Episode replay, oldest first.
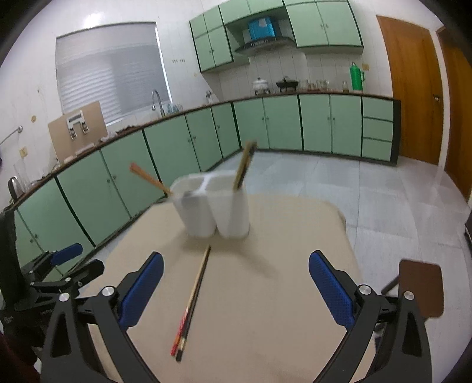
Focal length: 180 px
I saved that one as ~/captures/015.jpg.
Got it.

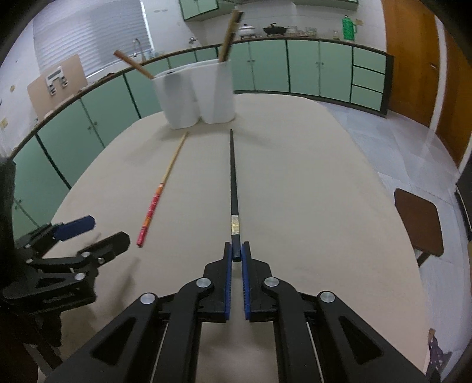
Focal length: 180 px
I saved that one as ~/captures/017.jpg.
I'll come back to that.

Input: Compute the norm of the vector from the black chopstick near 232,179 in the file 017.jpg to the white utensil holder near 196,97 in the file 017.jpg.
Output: ~0.21 m.
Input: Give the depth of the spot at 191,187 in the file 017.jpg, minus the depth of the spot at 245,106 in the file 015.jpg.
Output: -1.98 m.
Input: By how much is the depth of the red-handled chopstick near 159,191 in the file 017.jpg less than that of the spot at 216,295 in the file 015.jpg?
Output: 0.06 m.
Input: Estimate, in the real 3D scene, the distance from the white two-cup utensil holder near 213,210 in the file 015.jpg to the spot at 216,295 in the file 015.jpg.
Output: ~0.16 m.
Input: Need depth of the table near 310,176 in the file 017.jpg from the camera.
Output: ~0.19 m.
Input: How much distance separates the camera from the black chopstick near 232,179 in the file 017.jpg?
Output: ~0.19 m.
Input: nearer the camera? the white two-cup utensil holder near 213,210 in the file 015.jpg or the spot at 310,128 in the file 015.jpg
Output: The white two-cup utensil holder near 213,210 in the file 015.jpg.
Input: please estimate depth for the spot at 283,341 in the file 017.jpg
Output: ~0.04 m.
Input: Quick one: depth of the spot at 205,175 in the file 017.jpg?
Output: ~0.22 m.
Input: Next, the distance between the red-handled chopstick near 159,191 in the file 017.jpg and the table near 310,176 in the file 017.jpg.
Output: ~0.18 m.
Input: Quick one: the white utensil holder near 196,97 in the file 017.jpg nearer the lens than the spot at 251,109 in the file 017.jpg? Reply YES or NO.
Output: YES.
